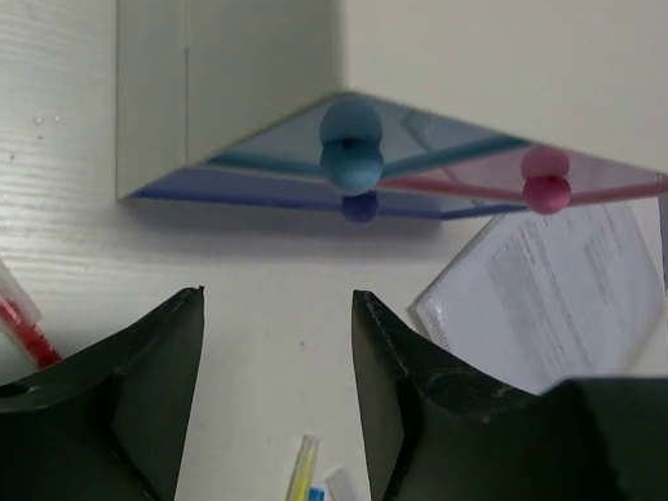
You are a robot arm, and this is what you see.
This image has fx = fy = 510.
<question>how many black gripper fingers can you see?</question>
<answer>There are two black gripper fingers in view.</answer>
<question>Camera-to-spot at pixel 540,245 range?</question>
<answer>17.4 inches</answer>
<question>nearer the camera? the spot at pixel 166,359 or the red pen @ 4,307</question>
<answer>the spot at pixel 166,359</answer>
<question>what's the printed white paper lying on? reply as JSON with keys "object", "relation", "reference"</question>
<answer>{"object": "printed white paper", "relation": "on", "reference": "tabletop"}</answer>
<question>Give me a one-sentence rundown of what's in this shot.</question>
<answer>A gripper's two black fingers point at a pale tabletop holding a white box with blue, teal and pink drawers with round knobs, some pens or markers, and a stack of printed white paper.</answer>
<question>If I'm looking through this camera, how far away is the white drawer box @ 511,47?</question>
<answer>5.6 inches</answer>
<question>Give me the depth of the spot at pixel 3,165.</question>
<answer>7.7 inches</answer>
